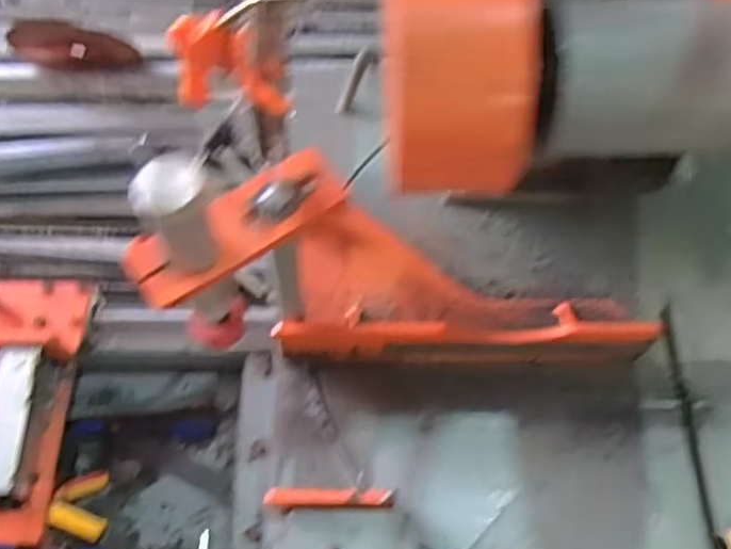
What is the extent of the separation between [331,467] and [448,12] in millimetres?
428

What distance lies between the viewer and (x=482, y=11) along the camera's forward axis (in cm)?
34.5

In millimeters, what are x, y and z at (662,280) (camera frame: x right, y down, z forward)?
(297, 6, 741)

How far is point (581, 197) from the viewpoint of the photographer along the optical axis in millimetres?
758

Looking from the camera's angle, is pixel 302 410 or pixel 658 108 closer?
pixel 658 108

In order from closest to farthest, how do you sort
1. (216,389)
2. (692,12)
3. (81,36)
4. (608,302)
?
(692,12)
(608,302)
(216,389)
(81,36)

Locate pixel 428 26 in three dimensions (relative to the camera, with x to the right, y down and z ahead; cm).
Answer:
(3.0, -11.8, 34.6)

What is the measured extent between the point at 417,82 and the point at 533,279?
43.6 cm

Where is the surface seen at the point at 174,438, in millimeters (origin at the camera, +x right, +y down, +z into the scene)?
(-204, 175, 774)

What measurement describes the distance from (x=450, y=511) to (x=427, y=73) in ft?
1.377

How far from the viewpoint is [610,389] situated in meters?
0.681

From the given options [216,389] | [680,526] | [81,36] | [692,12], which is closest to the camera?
[692,12]

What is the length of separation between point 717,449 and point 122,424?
1.882 feet

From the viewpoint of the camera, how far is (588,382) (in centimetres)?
68.5

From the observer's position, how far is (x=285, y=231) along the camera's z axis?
1.604ft

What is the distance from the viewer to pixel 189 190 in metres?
0.410

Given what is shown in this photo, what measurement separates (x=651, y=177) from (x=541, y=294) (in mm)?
166

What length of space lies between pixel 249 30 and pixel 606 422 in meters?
0.458

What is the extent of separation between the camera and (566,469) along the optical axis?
65.4 cm

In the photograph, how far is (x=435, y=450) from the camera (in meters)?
0.661

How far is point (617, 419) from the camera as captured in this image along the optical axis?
2.202ft

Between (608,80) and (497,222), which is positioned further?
(497,222)

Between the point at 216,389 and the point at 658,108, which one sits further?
the point at 216,389
